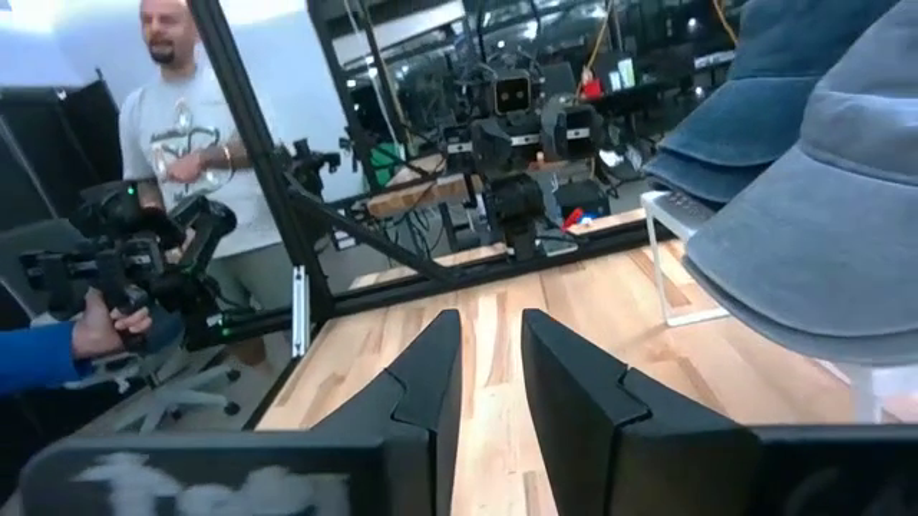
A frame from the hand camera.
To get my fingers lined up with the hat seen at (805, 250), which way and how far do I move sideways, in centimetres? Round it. Roughly 14 centimetres to the right for the hat seen at (805, 250).
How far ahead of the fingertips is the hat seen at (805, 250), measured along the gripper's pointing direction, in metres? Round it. About 0.10 metres along the axis.
